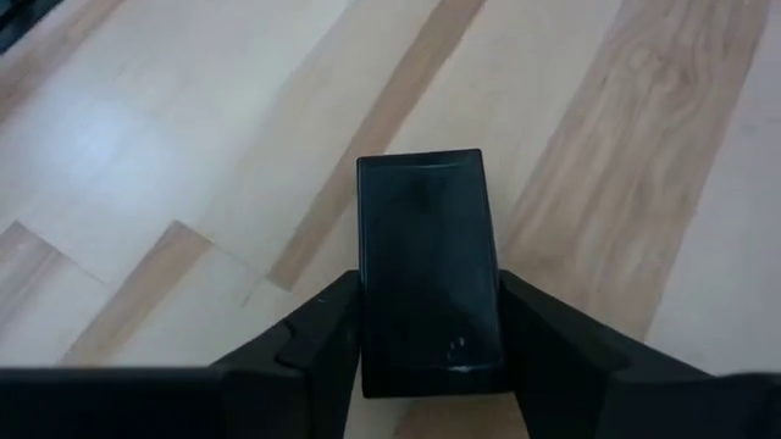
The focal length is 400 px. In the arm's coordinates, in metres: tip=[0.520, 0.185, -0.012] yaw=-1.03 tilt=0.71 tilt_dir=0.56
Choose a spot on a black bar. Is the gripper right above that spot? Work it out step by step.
Black bar: pixel (427, 271)
Spot straight below the gripper: (429, 288)
Error right in the picture ≈ -0.001 m
Error up in the picture ≈ 0.000 m
Picture right, in the arm's axes = (cos(yaw), sin(yaw)) = (cos(-1.03), sin(-1.03)) = (0.515, -0.857)
Picture up, in the arm's axes = (-sin(yaw), cos(yaw)) = (0.857, 0.515)
Move = error right × picture right + error up × picture up = -0.001 × (0.515, -0.857) + 0.000 × (0.857, 0.515) = (-0.001, 0.001) m
New position = tip + move = (0.520, 0.185) + (-0.001, 0.001) = (0.519, 0.186) m
Length of the move = √((-0.001)² + 0.001²) = 0.001 m
Lined up (within 0.02 m)? 0.001 < 0.02, so yes
